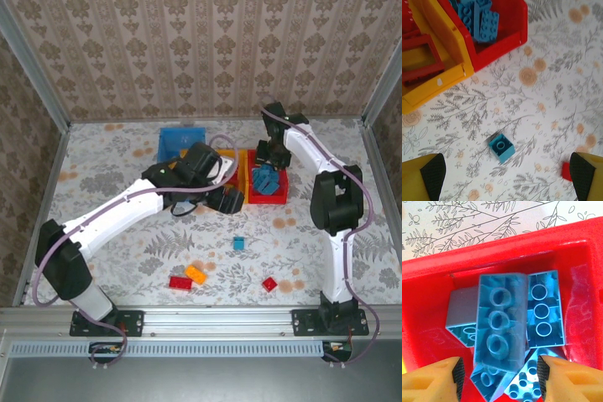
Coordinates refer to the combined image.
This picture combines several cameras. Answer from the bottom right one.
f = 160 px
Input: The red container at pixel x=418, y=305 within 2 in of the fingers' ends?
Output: no
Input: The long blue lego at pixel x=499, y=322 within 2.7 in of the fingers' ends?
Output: yes
